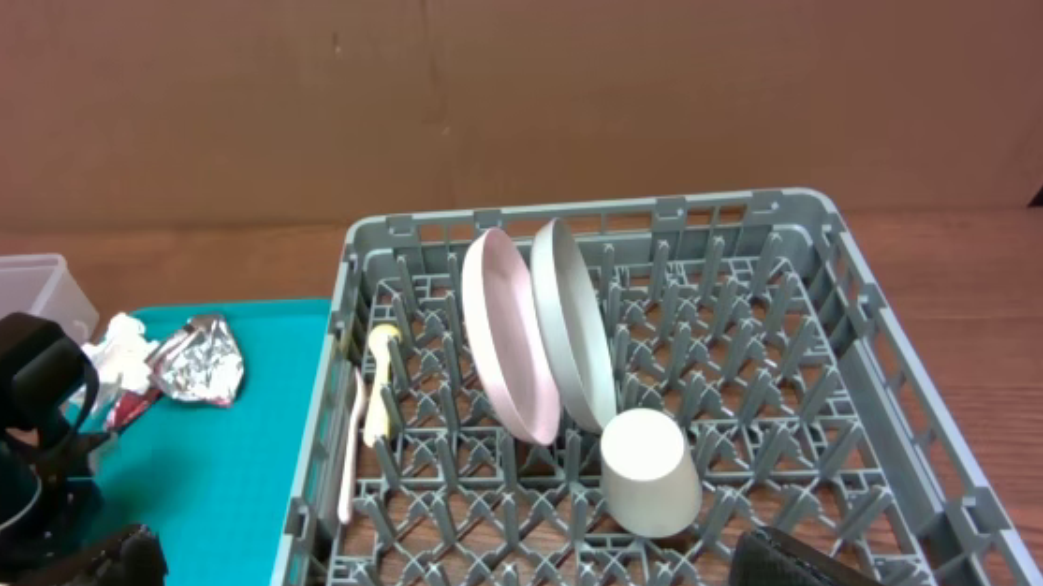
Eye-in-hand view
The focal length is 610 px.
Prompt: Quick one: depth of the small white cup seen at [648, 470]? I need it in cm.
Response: 41.5 cm.

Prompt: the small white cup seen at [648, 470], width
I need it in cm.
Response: The small white cup seen at [648, 470]: about 6.7 cm.

